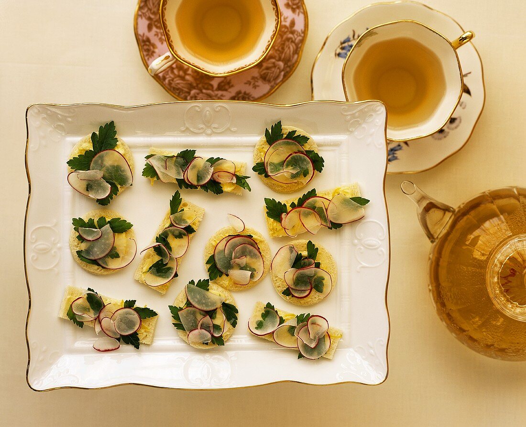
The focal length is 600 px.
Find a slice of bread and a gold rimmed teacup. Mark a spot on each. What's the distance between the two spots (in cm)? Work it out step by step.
Slice of bread: pixel (224, 186), depth ≈ 49.1 cm
Gold rimmed teacup: pixel (407, 75), depth ≈ 52.0 cm
Offset in the image plane ≈ 18.5 cm
Depth offset = 52.0 - 49.1 = 2.9 cm
Straight-line distance = √(offset in the image plane² + depth offset²) = √(18.5² + 2.9²) = 18.7 cm
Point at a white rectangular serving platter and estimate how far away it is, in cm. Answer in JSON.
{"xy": [147, 208], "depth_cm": 49.8}
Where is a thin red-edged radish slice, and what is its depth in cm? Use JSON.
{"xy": [89, 186], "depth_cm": 48.3}
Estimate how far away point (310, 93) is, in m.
0.528
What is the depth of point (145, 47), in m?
0.512
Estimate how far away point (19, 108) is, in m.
0.530
